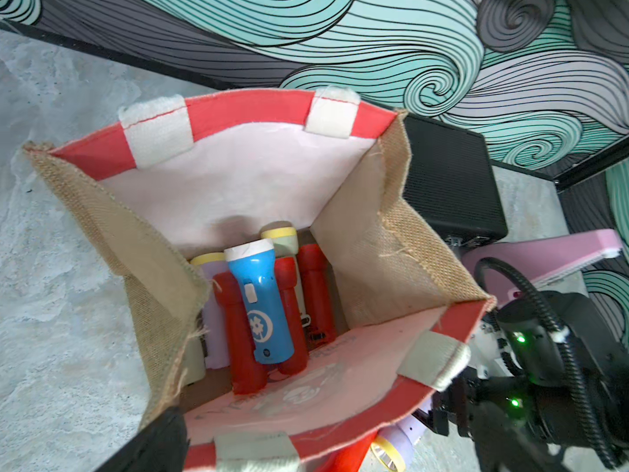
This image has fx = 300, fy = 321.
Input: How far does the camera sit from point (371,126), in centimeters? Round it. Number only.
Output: 25
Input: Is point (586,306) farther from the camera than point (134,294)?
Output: No
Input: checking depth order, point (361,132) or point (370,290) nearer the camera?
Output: point (361,132)
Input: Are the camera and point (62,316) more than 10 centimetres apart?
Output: Yes
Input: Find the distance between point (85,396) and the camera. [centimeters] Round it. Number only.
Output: 31
